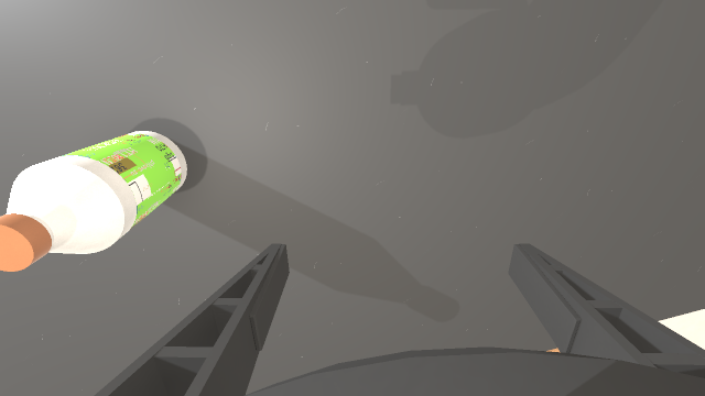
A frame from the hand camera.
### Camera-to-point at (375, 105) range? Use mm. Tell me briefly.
326 millimetres or so.

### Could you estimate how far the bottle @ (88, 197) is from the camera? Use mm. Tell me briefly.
205 millimetres.

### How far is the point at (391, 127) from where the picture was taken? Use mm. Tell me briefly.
336 millimetres, roughly.

